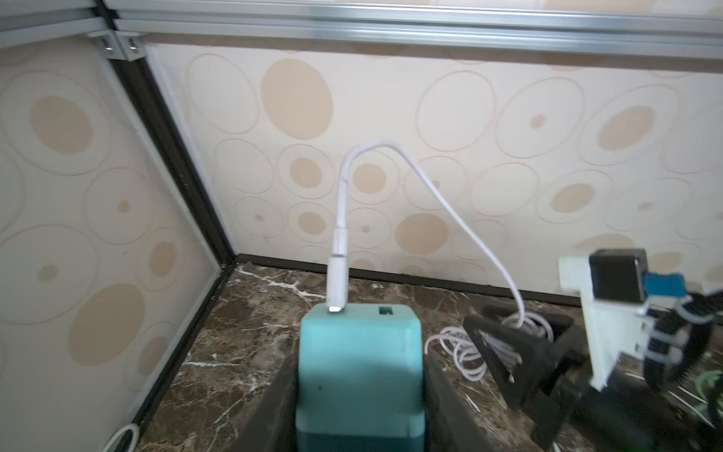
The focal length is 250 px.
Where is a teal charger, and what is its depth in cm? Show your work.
Pixel: (360, 405)
Opposite edges: (298, 377), (423, 377)
Apparent size = 423 − 298 = 125 px
Actual size ≈ 3.9 cm
Distance from the camera = focal length × actual size / apparent size = 250 × 3.9 / 125 = 7.8 cm
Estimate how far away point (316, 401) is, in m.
0.08
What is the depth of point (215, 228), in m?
0.53
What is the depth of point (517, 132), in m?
0.36
